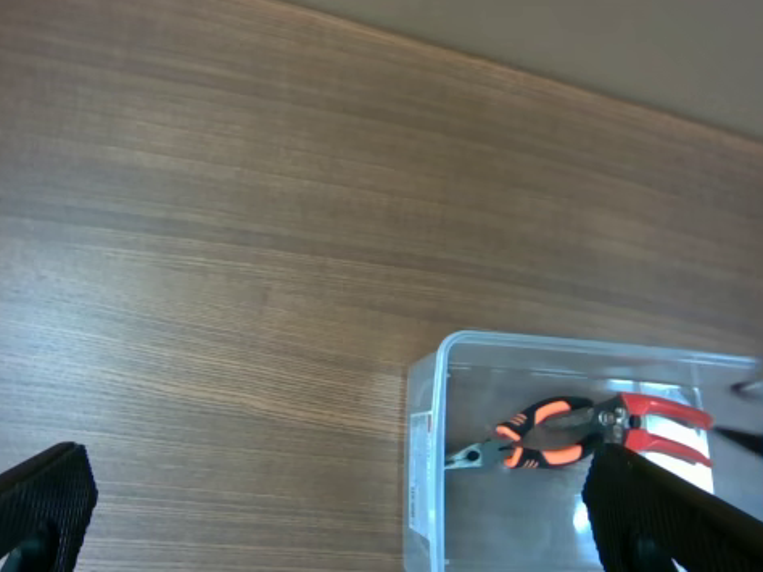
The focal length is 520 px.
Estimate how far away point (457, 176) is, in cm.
49.0
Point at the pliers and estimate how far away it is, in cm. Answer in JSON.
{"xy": [552, 435], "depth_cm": 44.1}
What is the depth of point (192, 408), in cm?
39.2
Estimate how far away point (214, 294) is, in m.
0.417
